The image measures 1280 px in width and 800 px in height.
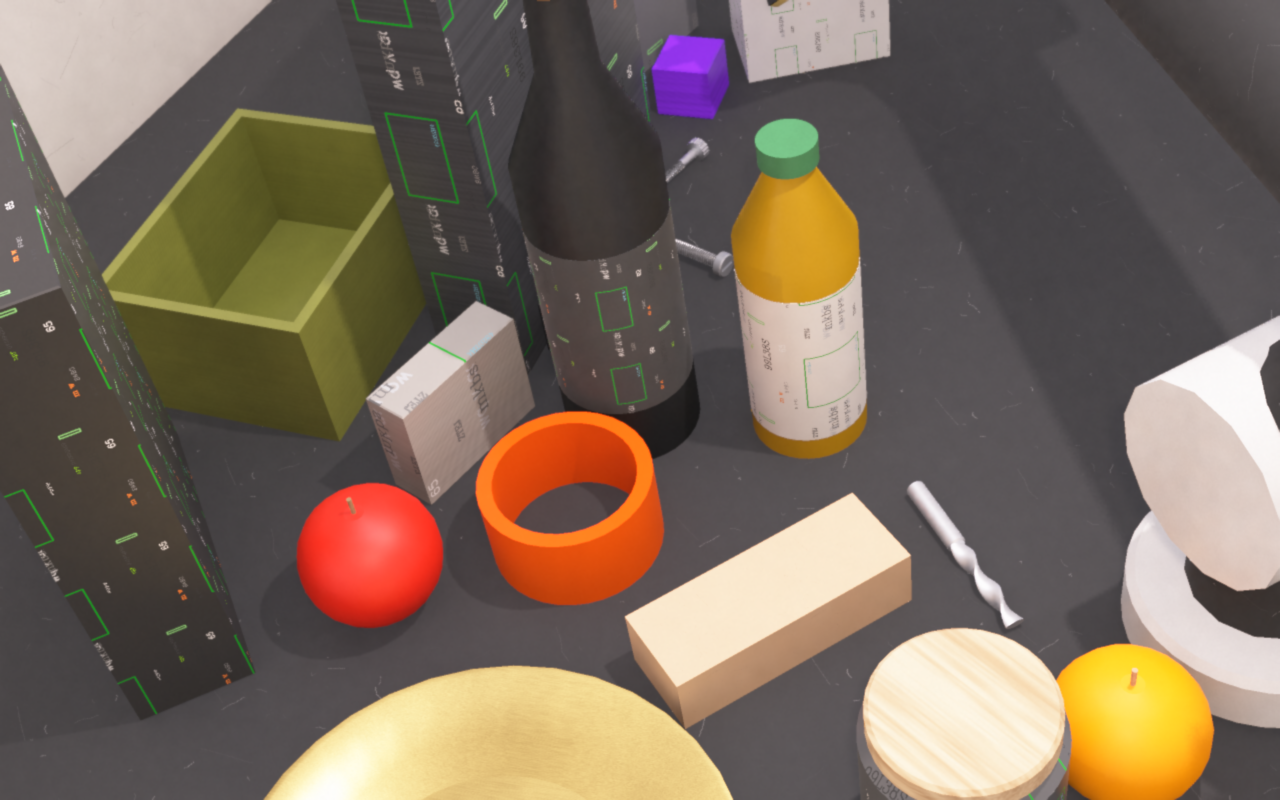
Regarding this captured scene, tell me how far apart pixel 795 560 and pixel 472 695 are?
0.171 m

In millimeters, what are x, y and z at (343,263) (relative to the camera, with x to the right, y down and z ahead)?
(-166, -77, 956)

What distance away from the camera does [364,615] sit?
0.850 meters

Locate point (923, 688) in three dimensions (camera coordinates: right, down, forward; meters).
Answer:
(0.116, 0.118, 0.694)

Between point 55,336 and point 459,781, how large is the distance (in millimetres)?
282

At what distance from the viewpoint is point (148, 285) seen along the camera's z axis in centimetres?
100.8

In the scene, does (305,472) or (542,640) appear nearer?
(542,640)

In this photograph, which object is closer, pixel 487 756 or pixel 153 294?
pixel 487 756

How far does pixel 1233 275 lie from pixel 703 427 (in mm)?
320

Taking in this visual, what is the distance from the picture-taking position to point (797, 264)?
828 mm

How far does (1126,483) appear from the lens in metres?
0.887

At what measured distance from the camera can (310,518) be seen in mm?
863

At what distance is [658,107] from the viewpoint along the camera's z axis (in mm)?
1154

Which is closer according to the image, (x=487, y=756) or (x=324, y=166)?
(x=487, y=756)

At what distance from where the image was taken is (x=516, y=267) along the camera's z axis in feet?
3.138

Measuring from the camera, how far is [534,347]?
3.280 ft

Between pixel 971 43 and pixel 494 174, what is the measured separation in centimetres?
42.0

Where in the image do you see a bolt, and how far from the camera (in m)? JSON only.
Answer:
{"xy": [694, 152], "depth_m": 1.111}
